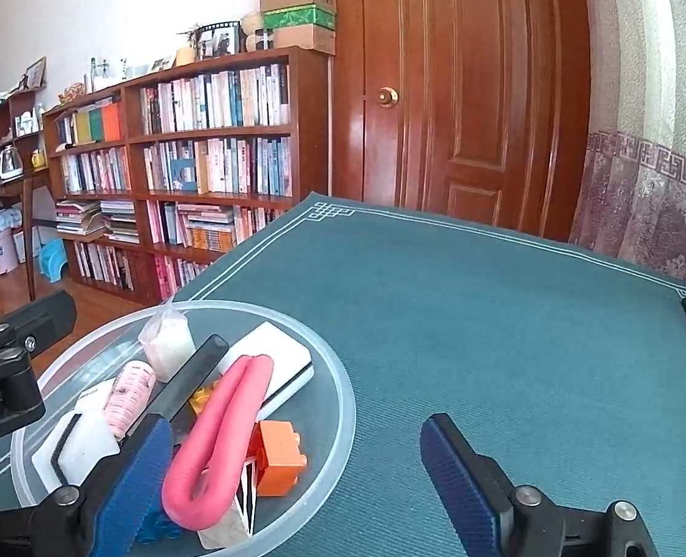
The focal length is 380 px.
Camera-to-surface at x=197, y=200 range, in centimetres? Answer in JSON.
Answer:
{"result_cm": 133.6}
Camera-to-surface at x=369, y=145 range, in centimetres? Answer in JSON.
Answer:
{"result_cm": 122.6}
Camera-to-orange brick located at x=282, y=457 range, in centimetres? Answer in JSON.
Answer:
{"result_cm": 17.1}
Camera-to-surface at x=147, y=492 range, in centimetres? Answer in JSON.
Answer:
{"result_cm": 7.7}
